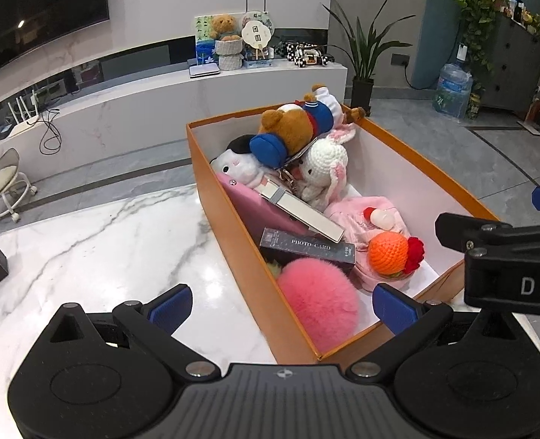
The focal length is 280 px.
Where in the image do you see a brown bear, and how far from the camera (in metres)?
(288, 128), 0.297 metres

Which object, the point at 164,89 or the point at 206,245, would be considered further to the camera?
the point at 164,89

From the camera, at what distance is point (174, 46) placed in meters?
1.251

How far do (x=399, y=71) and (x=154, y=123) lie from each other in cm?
169.1

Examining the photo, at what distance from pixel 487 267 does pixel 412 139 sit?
5.116ft

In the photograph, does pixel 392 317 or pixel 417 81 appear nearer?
pixel 392 317

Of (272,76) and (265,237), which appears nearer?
(265,237)

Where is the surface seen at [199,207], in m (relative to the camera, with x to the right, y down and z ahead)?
(-0.096, -0.016, 0.379)

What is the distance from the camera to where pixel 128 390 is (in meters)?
0.049

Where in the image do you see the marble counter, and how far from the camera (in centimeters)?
(94, 239), 34.0 centimeters

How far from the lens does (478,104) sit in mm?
1621

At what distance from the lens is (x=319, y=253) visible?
0.807 ft

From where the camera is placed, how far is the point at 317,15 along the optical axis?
4.270 feet

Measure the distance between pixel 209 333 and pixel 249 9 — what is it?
1546mm

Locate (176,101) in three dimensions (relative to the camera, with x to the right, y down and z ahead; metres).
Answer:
(-0.448, -0.556, 1.210)

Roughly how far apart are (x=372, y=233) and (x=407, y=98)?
2084mm

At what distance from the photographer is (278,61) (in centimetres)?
138.9

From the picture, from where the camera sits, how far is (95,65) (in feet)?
3.763

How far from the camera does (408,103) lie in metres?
1.793

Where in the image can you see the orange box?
(241,255)
